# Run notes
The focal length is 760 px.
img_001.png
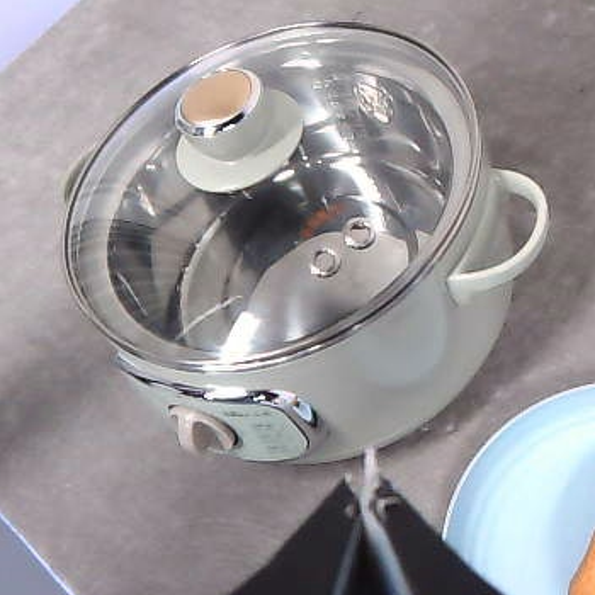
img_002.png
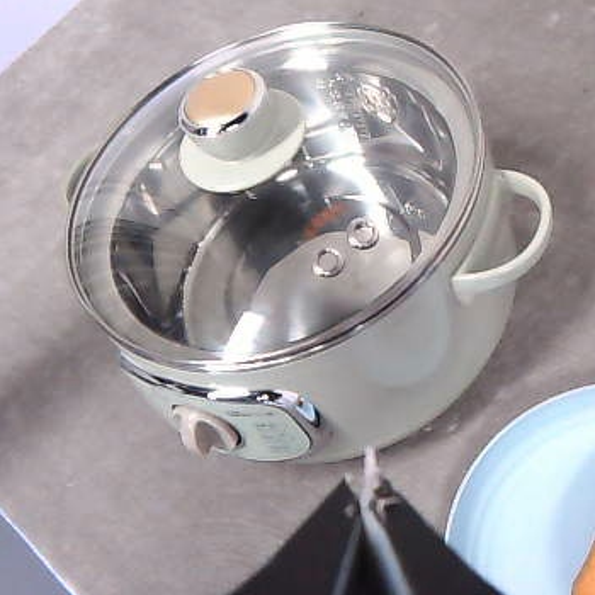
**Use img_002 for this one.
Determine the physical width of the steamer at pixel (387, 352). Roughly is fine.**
approx. 228 millimeters

